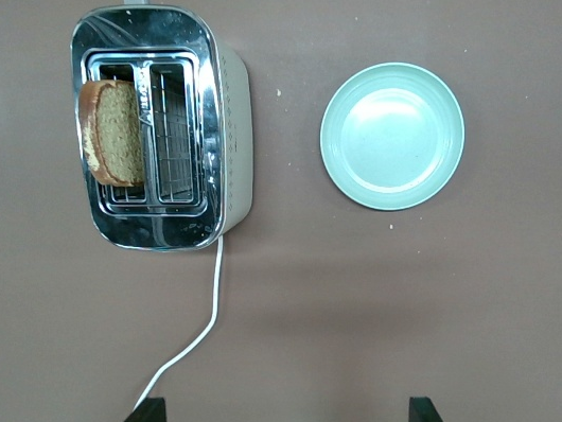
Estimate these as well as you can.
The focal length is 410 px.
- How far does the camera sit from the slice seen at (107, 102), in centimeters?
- 39.7 centimeters.
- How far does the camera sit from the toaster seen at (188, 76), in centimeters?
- 40.9 centimeters.
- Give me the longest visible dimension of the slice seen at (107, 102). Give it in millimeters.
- 100 millimeters.
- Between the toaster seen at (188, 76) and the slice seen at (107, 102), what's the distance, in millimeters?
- 81 millimeters.
